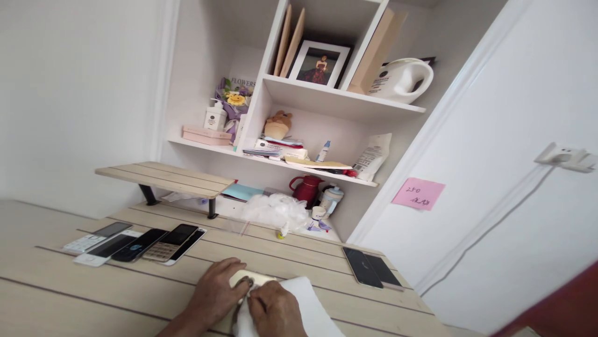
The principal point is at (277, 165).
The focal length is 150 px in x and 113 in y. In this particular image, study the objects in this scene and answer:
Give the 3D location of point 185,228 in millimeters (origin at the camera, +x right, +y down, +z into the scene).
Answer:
(-304, 275, 488)

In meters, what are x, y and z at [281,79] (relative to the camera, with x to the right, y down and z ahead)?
(0.013, -0.370, 0.480)

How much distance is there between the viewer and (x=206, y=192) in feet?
1.333

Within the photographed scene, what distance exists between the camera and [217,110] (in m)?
0.711

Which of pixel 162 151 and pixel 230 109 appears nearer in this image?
pixel 162 151

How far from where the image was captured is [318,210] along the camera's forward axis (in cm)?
78.0

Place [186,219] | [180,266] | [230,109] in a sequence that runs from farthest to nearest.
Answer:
[230,109] → [186,219] → [180,266]

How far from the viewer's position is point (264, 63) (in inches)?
18.32

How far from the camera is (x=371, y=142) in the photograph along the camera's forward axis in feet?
2.168

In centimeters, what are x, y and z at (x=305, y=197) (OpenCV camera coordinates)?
(15.5, 23.1, 81.8)

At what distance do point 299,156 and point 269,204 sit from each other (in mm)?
353

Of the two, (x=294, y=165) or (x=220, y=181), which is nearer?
(x=220, y=181)

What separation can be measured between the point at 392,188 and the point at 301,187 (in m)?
0.427

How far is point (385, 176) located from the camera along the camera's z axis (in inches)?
22.91

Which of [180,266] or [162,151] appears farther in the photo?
[162,151]

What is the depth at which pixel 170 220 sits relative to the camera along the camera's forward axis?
1.681ft

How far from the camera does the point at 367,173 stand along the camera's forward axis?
575mm

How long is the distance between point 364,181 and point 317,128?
1.540ft

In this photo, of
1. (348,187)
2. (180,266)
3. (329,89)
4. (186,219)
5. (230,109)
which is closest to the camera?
(180,266)

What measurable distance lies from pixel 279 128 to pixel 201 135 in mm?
358

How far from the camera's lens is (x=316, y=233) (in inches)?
25.79

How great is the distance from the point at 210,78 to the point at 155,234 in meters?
0.822

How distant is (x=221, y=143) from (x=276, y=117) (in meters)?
0.330
